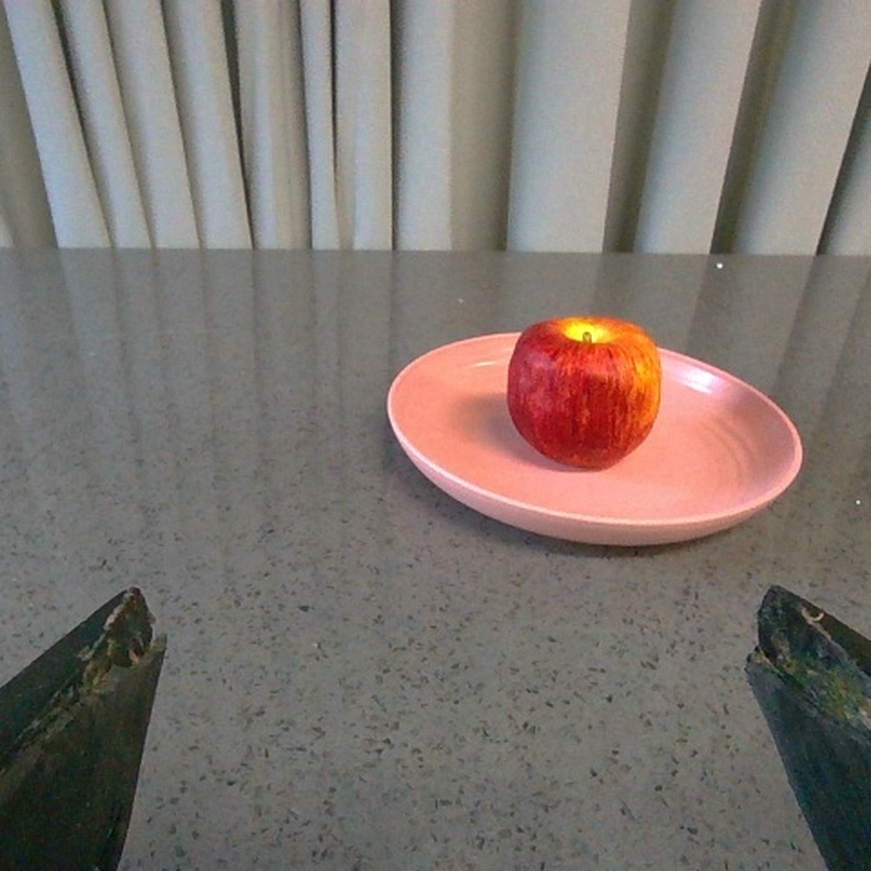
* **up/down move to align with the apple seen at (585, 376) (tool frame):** down: 2.4 in
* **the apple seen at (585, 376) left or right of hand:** right
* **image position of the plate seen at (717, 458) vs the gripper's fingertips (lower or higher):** higher
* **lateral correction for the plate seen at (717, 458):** right
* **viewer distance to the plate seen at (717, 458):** 14.0 in
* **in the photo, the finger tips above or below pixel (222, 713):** above
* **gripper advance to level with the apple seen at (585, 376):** 8.2 in
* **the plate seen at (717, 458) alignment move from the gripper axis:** right: 6.3 in and down: 4.5 in
